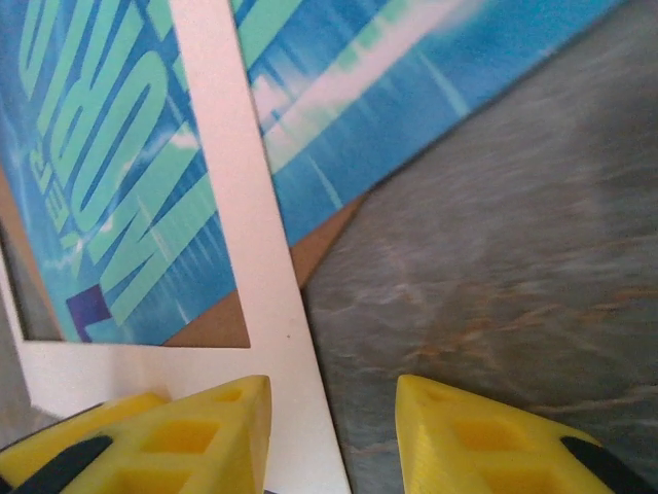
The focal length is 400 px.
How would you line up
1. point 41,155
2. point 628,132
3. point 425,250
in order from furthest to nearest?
1. point 41,155
2. point 425,250
3. point 628,132

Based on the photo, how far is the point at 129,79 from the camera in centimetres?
14.0

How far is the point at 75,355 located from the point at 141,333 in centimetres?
8.9

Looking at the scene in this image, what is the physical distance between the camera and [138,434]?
0.065 m

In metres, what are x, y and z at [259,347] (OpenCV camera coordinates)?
(-0.022, 0.031, 0.121)

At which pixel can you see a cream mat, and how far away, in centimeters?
[221, 154], 11.5 centimeters

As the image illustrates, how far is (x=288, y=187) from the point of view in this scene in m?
0.102

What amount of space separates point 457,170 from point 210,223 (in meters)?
0.078

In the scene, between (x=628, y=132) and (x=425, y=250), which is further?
(x=425, y=250)

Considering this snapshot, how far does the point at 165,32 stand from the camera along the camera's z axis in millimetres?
124

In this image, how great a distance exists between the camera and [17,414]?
34.1cm

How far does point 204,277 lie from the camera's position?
0.132 meters

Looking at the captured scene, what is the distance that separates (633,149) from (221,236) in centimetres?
10.1

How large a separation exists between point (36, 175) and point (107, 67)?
0.341ft

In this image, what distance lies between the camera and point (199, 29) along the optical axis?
0.113 m

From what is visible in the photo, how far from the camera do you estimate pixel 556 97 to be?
0.214ft

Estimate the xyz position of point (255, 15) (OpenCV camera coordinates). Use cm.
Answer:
(-1.9, -5.7, 9.9)

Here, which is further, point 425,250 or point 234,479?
point 425,250
